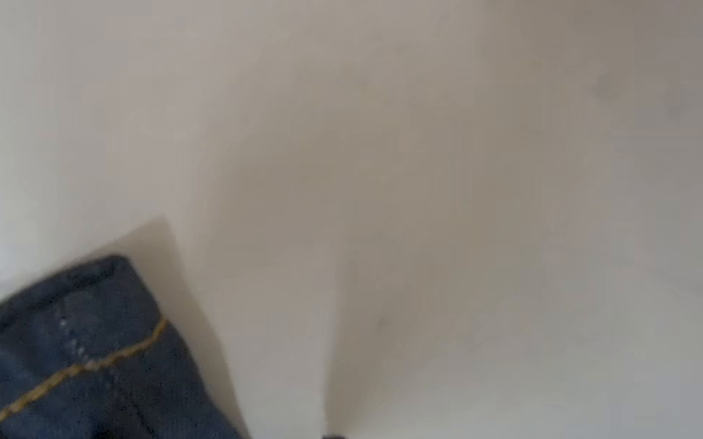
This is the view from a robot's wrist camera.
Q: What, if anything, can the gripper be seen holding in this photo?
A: Nothing that can be seen
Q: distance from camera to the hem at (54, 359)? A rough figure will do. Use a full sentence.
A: From the viewpoint of this photo, the hem at (54, 359) is 77 millimeters away.
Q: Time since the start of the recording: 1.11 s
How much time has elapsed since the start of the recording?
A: 1.11 s
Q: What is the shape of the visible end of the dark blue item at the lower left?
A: A squared-off corner
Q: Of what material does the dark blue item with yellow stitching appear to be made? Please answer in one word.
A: Denim
